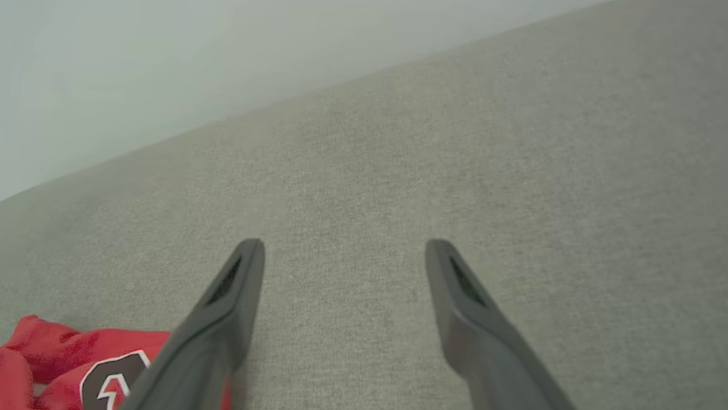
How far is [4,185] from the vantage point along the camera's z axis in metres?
0.829

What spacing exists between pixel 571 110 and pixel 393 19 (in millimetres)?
348

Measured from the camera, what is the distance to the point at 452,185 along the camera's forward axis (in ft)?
0.895

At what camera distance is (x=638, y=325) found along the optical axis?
0.186 metres

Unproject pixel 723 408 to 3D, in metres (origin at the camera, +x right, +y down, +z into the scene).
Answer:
(0.142, 0.080, 0.158)

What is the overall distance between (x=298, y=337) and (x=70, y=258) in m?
0.282

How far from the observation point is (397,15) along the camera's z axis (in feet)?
1.843

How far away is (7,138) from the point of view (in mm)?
730

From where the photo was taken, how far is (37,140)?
733 mm

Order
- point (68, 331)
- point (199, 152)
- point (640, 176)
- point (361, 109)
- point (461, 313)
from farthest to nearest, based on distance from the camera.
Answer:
1. point (199, 152)
2. point (361, 109)
3. point (68, 331)
4. point (640, 176)
5. point (461, 313)

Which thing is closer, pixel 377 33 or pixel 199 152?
pixel 199 152

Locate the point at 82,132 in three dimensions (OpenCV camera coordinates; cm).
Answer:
(-51.6, -13.4, 71.5)

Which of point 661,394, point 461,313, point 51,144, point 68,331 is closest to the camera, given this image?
point 461,313

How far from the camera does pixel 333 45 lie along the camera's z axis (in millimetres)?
592

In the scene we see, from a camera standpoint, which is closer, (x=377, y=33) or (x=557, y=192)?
(x=557, y=192)

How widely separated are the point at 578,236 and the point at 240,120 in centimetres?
37.1

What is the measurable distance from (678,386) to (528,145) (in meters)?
0.161

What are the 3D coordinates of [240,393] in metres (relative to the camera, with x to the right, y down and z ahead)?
(-0.070, 0.107, 0.219)

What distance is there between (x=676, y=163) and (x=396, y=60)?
43.2 centimetres

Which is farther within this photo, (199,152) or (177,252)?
(199,152)

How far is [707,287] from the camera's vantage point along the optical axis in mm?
188

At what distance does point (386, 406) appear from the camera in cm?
19.4

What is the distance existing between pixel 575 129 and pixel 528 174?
0.160ft
